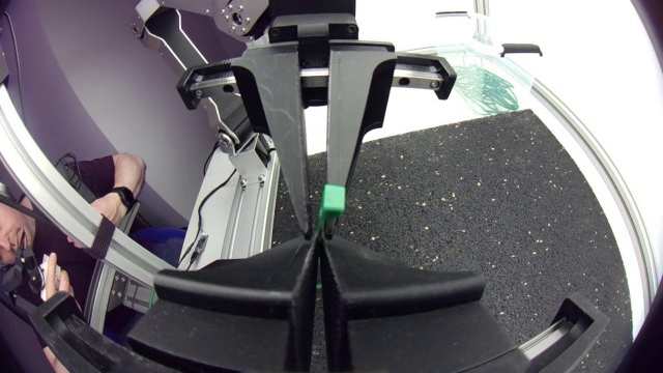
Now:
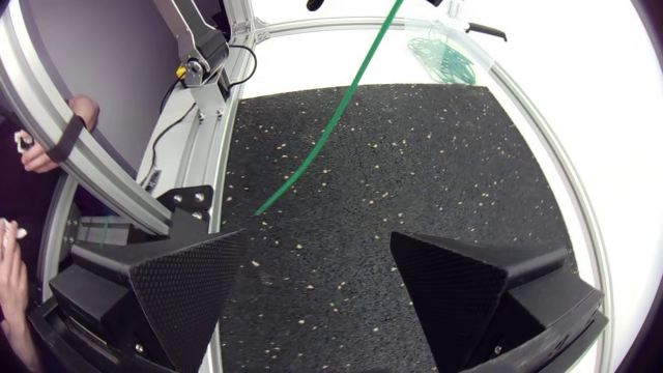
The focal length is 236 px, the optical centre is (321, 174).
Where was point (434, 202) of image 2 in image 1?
[486, 260]
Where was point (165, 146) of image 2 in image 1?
[210, 211]
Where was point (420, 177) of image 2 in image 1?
[471, 234]
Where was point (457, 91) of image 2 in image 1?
[502, 122]
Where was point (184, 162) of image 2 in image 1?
[230, 228]
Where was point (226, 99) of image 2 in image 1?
[267, 164]
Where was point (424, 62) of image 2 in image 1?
[464, 94]
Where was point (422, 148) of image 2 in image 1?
[472, 199]
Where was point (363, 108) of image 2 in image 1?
[408, 161]
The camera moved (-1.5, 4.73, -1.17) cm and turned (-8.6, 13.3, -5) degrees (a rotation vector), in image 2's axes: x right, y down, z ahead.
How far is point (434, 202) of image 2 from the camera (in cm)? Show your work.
In image 1: (486, 260)
Lens distortion: too large to triangulate
Depth by eye: about 30.4 cm
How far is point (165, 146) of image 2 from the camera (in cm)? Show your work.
In image 1: (210, 211)
Lens distortion: too large to triangulate
Depth by eye: about 41.9 cm
